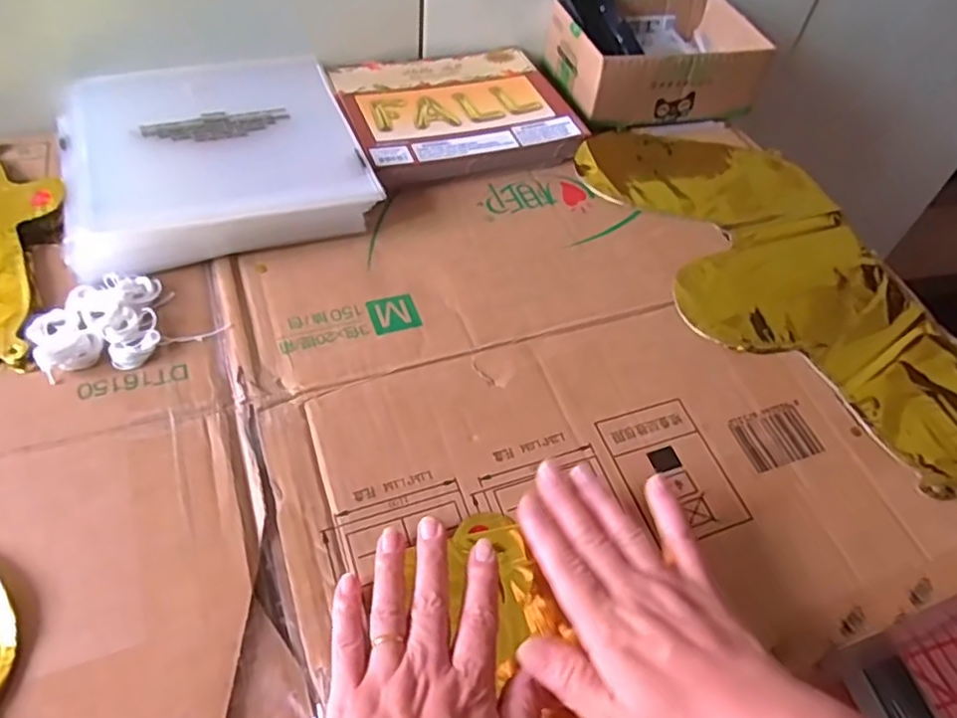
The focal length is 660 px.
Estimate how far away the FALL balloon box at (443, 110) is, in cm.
62.1
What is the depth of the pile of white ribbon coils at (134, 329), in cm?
43.5
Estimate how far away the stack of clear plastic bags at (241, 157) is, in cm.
54.2
